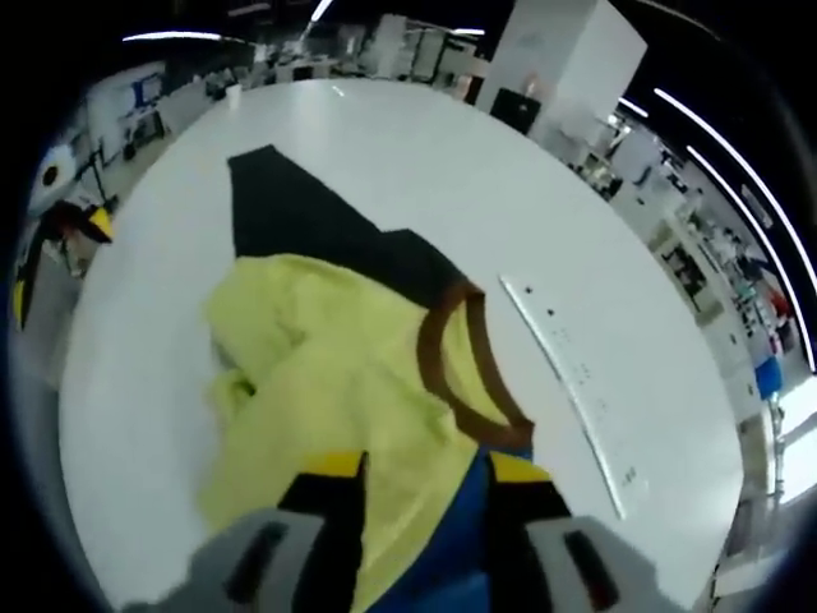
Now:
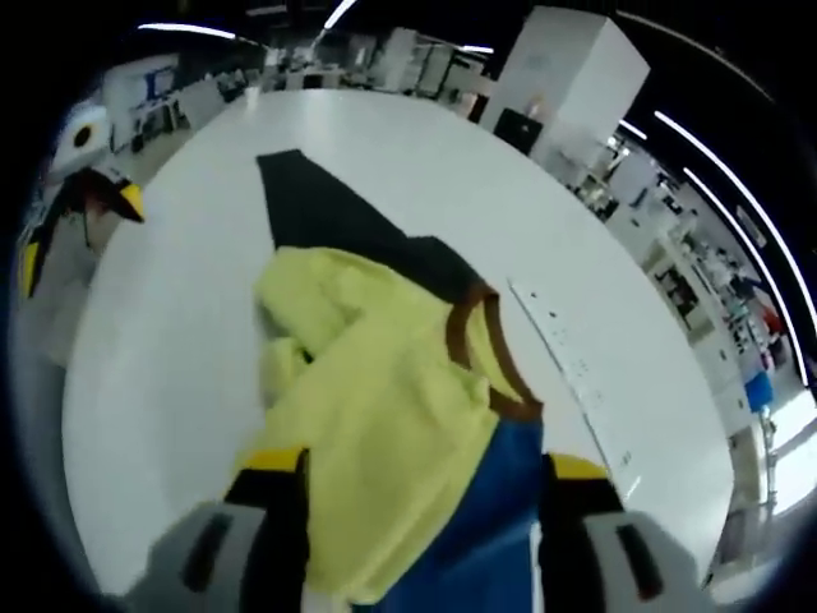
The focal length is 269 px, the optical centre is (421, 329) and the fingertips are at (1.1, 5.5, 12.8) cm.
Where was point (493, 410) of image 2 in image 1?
[471, 438]
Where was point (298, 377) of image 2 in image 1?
[237, 415]
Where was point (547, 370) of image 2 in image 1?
[541, 381]
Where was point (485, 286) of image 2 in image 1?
[468, 284]
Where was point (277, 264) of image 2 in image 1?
[232, 278]
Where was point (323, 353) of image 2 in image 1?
[269, 382]
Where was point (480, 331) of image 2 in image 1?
[460, 339]
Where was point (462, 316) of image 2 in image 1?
[438, 323]
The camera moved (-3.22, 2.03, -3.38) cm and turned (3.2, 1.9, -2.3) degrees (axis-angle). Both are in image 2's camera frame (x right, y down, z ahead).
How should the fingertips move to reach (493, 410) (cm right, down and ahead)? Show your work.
Match in image 1: (471, 438)
Lens distortion: small
Corrected for the turn = (471, 438) rotated by (-3.2, -1.9, 2.3) degrees = (458, 457)
Shift in y = 457 - 410 = 47 px
Pixels from centre = 457 - 329 = 128 px
Depth = (focal length * move down - pixels from centre * move ahead) / shift = (269 * 2.03 - 128 * (-3.38)) / 47 = (546.07 - (-432.64)) / 47 = 978.71 / 47 = 20.8 cm
Right of the camera ~ 5.9 cm
Down from the camera ~ 6.7 cm
Offset = (right, down, depth) - fingertips = (5.9, 6.7, 20.8) - (1.1, 5.5, 12.8) = (4.8, 1.2, 8.0) cm
Would closing now pinch that exact spot? no
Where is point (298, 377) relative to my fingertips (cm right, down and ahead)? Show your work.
Match in image 1: (237, 415)
Lens distortion: too large to triangulate
Depth by eye ~ 14.6 cm
Right of the camera ~ -7.3 cm
Down from the camera ~ 2.8 cm
Offset = (right, down, depth) - fingertips = (-7.3, 2.8, 14.6) - (1.1, 5.5, 12.8) = (-8.4, -2.7, 1.8) cm
Would closing now pinch that exact spot? no
